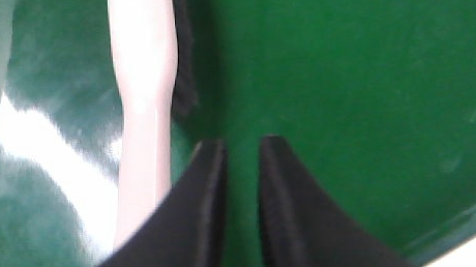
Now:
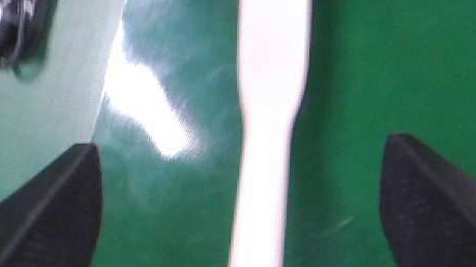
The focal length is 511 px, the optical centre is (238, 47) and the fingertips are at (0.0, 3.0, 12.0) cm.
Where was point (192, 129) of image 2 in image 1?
[91, 155]
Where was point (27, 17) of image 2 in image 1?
out of view
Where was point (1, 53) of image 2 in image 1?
out of view
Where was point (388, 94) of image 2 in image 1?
[277, 69]
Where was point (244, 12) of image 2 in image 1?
[109, 9]
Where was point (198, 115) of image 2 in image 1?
[94, 140]
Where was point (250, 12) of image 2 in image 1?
[115, 7]
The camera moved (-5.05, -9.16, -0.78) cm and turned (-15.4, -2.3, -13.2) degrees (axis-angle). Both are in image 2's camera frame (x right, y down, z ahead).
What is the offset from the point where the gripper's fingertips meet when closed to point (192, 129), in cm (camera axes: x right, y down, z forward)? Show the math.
Same point in image 1: (91, 155)
Lens distortion: small
Without the rotation = (91, 155) rotated by (15.4, 2.3, 13.2) degrees = (110, -16)
Shift in y = -16 - 129 = -145 px
Pixels from centre = -16 - 47 = -63 px
Depth = (focal length * move down - pixels from centre * move ahead) / shift = (511 * (-9.16) - (-63) * (-0.78)) / (-145) = (-4680.76 - 49.14) / (-145) = -4729.9 / (-145) = 32.6 cm
Right of the camera = (x - centre x) * depth / focal length = (192 - 238) * 32.6 / 511 = -2.9 cm
Down from the camera = (y - centre y) * depth / focal length = (129 - 47) * 32.6 / 511 = 5.2 cm
Offset = (right, down, depth) - fingertips = (-2.9, 5.2, 32.6) - (0.0, 3.0, 12.0) = (-2.9, 2.2, 20.6) cm
Between the fingers? no
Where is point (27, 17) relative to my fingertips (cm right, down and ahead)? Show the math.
Same point in image 1: out of view, so can't triangulate
Estimated depth ≈ 33.6 cm
Right of the camera = (x - centre x) * depth / focal length = (27 - 238) * 33.6 / 511 = -13.9 cm
Down from the camera = (y - centre y) * depth / focal length = (17 - 47) * 33.6 / 511 = -2.0 cm
Offset = (right, down, depth) - fingertips = (-13.9, -2.0, 33.6) - (0.0, 3.0, 12.0) = (-13.9, -5.0, 21.6) cm
Between the fingers? no
